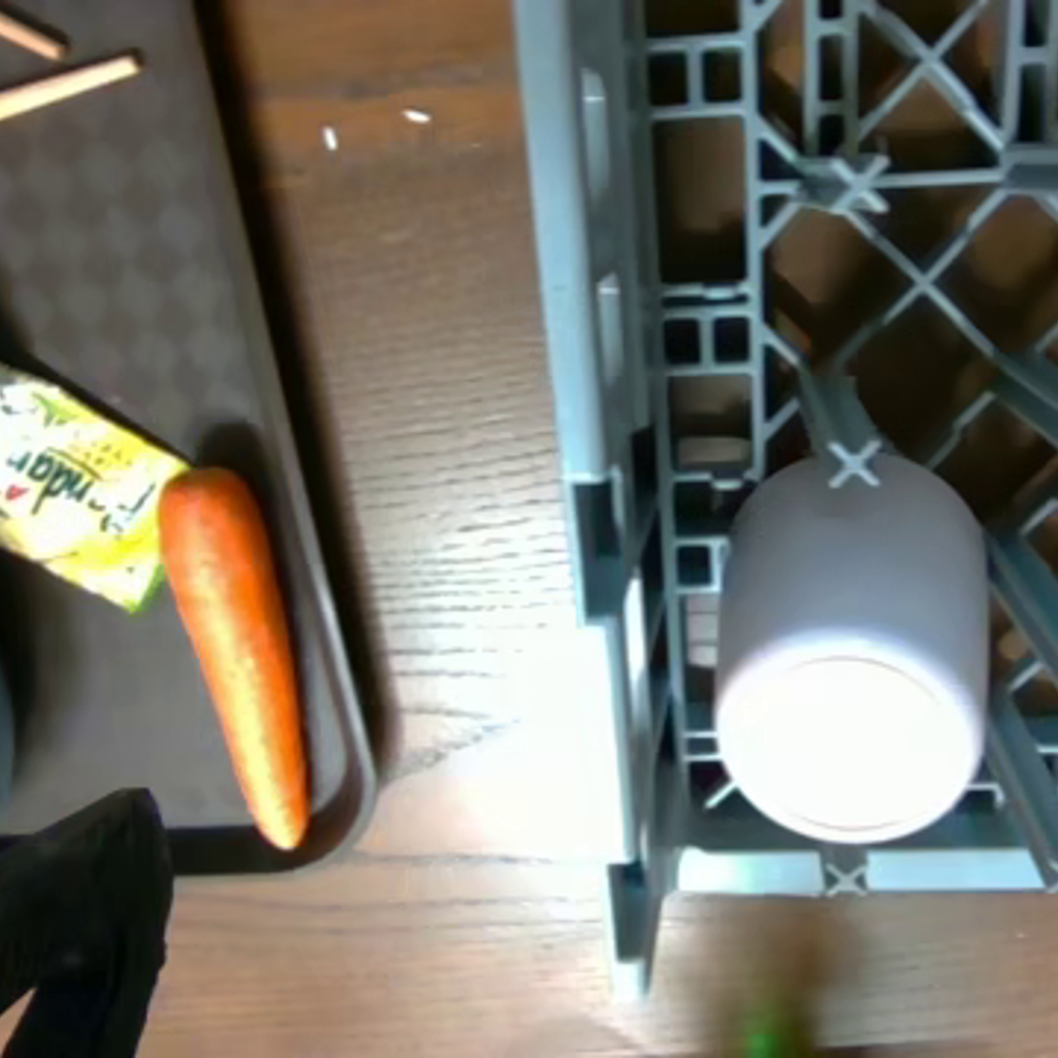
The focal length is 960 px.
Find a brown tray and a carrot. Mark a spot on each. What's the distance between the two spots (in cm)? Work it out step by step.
Brown tray: at (45, 236), depth: about 27.7 cm
Carrot: at (216, 548), depth: about 28.3 cm
Difference across the image: about 10.4 cm
Depth difference = 28.3 - 27.7 = 0.6 cm
Total distance = sqrt(difference across the image^2 + depth difference^2) = sqrt(10.4^2 + 0.6^2) = 10.4 cm
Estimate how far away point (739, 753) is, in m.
0.205
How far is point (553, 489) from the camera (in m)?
0.299
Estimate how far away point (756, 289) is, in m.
0.257
